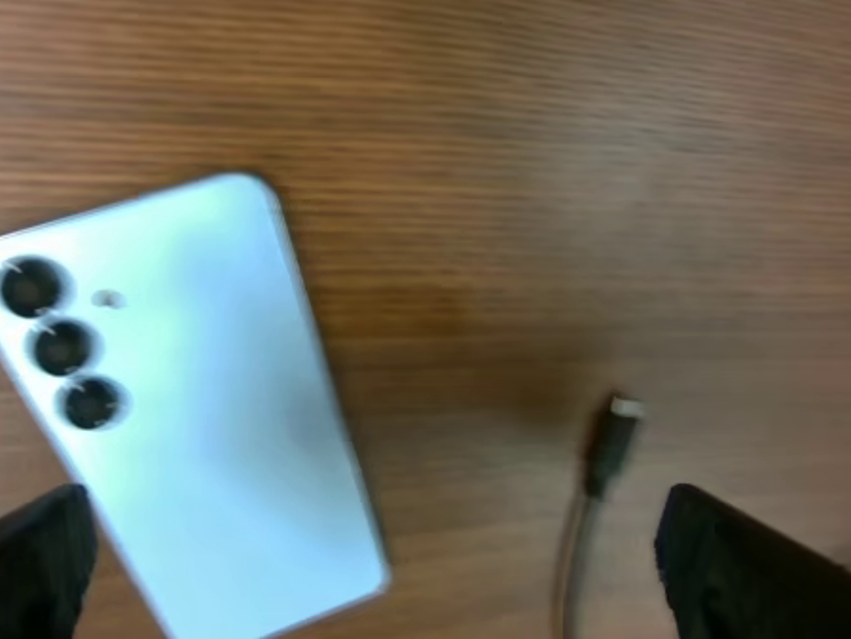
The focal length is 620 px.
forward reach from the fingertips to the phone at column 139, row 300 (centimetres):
6.1
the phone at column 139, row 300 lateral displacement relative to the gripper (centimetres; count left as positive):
5.7
